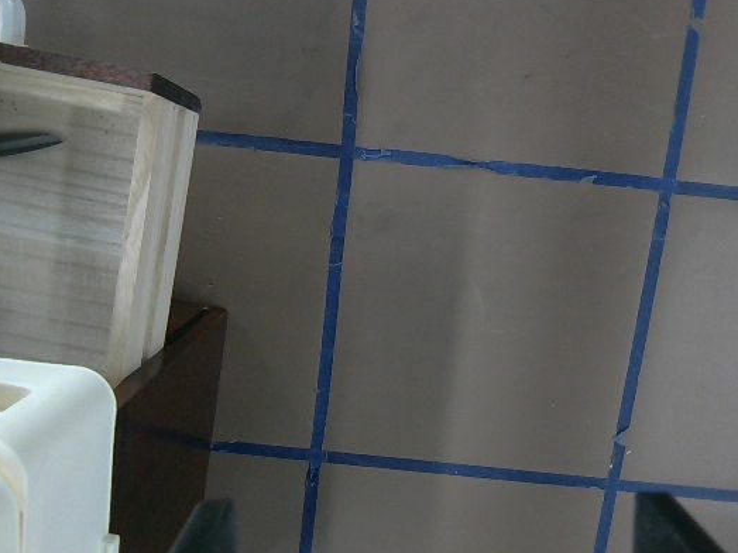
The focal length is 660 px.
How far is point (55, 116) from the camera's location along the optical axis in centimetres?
35.8

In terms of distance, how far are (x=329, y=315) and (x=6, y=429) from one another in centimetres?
28.7

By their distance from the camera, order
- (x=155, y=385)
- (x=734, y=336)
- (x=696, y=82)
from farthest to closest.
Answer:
(x=734, y=336) → (x=696, y=82) → (x=155, y=385)

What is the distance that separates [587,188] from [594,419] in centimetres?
18.0

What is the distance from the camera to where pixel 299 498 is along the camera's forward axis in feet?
1.733

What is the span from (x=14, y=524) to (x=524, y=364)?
37.0 cm

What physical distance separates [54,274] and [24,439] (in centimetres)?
16.4

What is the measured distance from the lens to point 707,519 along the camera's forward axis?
20.63 inches

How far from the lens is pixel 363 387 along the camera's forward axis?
51.1 cm

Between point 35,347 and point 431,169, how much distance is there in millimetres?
283

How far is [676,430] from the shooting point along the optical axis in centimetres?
51.1

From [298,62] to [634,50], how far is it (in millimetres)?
239

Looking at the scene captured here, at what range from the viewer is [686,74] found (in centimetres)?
46.3

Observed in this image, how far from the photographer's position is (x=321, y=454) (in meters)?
0.521

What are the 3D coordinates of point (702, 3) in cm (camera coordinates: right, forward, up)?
(23.4, 45.5, 19.2)

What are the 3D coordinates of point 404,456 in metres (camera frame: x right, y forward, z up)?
(0.028, 0.520, -0.143)

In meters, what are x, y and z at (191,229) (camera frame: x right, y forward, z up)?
(-0.133, 0.493, 0.035)

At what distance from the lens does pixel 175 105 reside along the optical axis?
331 millimetres

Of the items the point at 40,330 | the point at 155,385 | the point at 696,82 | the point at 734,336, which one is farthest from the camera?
the point at 734,336

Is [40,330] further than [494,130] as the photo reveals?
No

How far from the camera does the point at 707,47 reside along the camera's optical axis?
45.9cm

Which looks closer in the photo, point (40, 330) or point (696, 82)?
point (40, 330)

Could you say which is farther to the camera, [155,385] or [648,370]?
[648,370]
